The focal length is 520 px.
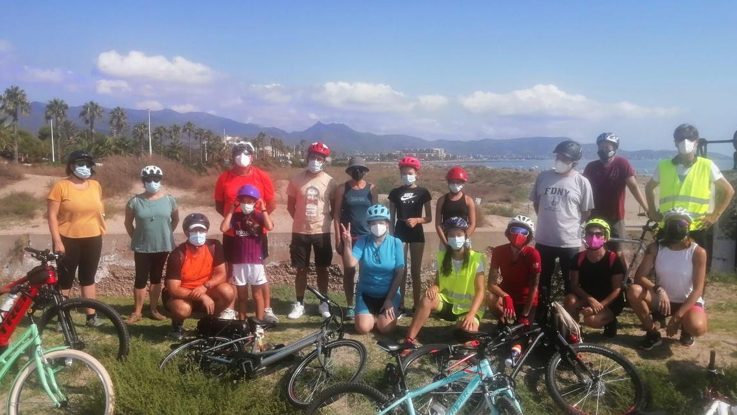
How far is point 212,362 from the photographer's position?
4.18m

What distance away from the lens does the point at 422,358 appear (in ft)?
13.4

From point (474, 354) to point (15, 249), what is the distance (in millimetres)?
7320

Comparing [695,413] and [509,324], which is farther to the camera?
[509,324]

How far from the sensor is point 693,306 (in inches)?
193

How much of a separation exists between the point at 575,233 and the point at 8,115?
231ft

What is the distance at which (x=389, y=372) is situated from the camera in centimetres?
353

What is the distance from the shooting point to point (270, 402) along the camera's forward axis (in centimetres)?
390

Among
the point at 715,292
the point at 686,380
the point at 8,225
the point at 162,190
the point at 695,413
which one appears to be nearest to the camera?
the point at 695,413

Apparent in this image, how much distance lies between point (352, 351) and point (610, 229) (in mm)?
3179

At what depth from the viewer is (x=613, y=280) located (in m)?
5.08

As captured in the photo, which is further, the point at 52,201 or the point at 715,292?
the point at 715,292

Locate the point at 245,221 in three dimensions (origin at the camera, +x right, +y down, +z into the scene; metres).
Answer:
(-1.29, 0.15, 5.43)

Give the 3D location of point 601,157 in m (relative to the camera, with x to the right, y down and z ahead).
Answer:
(2.59, -0.55, 5.74)

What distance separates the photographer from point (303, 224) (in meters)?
5.83

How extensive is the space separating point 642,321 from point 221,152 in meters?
47.4

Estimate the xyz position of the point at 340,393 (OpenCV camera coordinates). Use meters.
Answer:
(-0.18, 1.23, 3.41)

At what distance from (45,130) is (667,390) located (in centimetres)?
7688

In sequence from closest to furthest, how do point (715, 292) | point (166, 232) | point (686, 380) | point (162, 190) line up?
point (686, 380) → point (166, 232) → point (715, 292) → point (162, 190)

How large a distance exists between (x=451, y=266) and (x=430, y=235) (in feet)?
11.1

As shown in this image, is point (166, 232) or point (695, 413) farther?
point (166, 232)

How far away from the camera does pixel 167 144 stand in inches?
2923

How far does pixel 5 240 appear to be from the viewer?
774 cm
